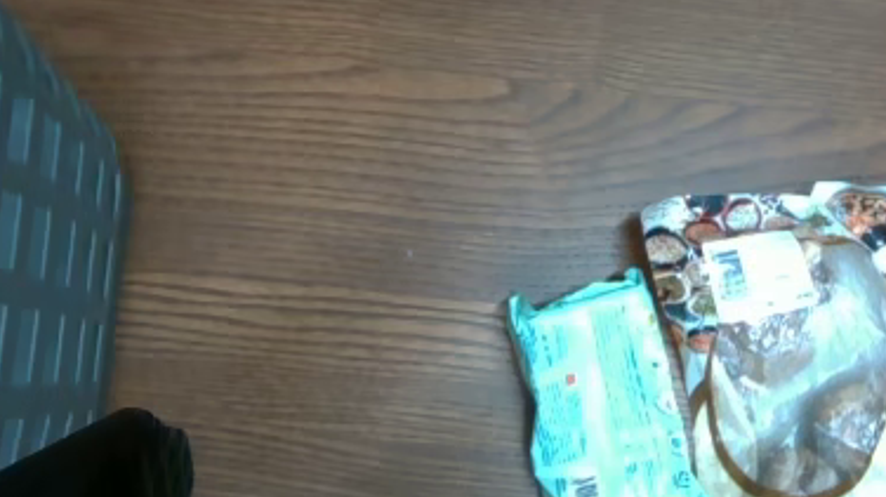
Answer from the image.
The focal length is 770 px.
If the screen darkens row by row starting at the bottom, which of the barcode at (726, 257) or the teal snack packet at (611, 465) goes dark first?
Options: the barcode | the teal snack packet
the teal snack packet
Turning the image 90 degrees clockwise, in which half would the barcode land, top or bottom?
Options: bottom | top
bottom
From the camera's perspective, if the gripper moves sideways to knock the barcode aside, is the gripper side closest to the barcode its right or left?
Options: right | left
right
